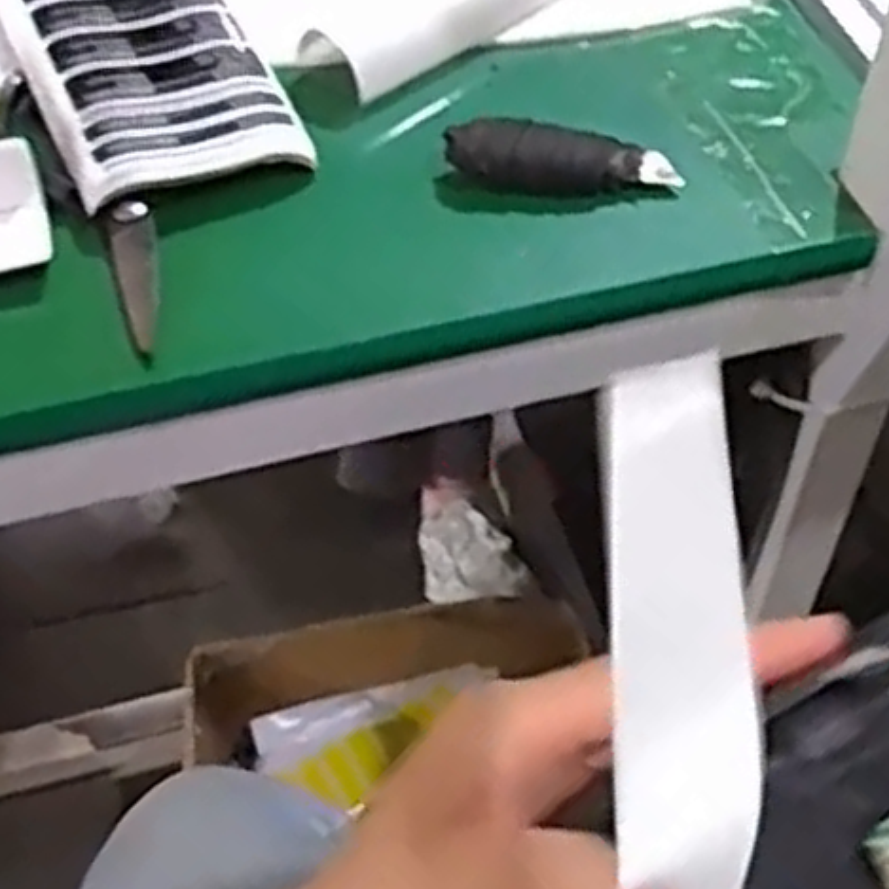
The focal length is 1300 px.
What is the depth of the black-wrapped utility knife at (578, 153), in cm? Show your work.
Edge pixels: (444, 158), (681, 175)
Actual size across the view ≈ 9.8 cm
Size in pixels = √((681 − 444)² + (175 − 158)²) = 238 px
Distance from the camera = focal length × actual size / size in pixels = 1300 × 9.8 / 238 = 53.5 cm
